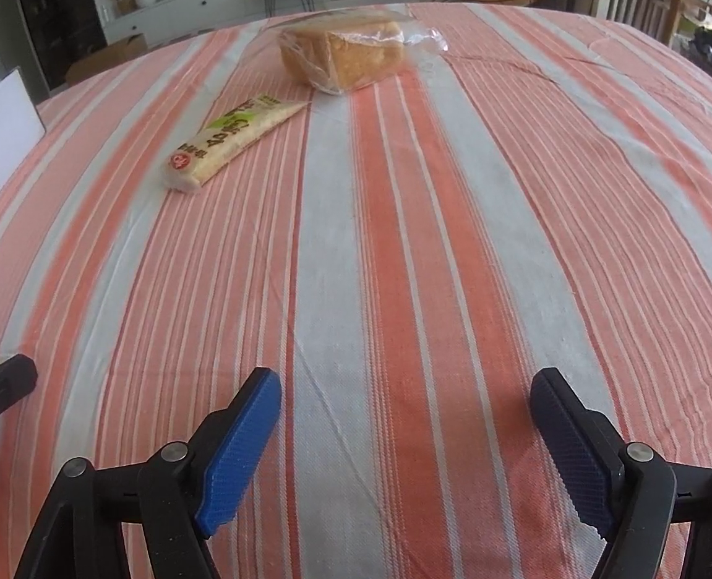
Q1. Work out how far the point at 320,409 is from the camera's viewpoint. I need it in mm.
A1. 119 mm

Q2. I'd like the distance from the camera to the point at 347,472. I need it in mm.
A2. 106 mm

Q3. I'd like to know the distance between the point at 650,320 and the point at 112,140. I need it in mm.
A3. 386 mm

